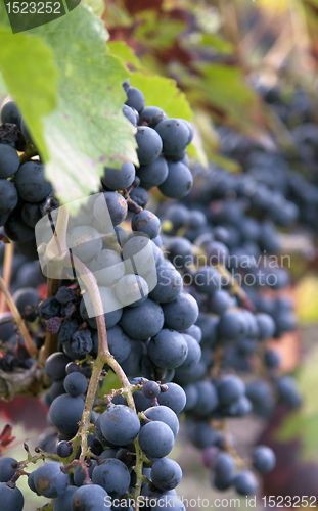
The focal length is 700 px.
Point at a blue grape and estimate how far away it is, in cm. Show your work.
Position in the image: (142, 320)
Opposite edges: (123, 328), (163, 313)
Apparent span = √((163 - 123)² + (328 - 313)²) = 43 px
True span ≈ 1.5 cm
Distance from the camera = focal length · true span / apparent span = 700 · 1.5 / 43 = 24.4 cm
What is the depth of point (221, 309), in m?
0.312
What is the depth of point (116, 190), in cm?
23.5
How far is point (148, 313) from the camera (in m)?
0.236
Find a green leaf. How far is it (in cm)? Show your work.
Position in the image: (84, 107)
Opposite edges: (74, 212), (82, 5)
Apparent span = √((82 - 74)² + (212 - 5)²) = 207 px
True span ≈ 6.3 cm
Distance from the camera = focal length · true span / apparent span = 700 · 6.3 / 207 = 21.3 cm
